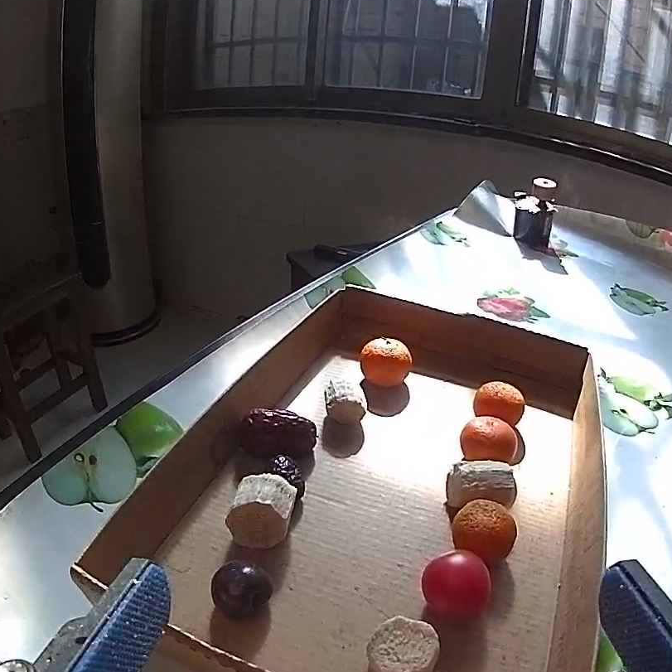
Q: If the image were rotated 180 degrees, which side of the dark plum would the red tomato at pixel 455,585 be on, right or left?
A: left
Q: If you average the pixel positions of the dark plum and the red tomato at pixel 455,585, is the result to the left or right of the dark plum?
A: right
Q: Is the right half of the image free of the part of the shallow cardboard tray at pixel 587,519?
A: no
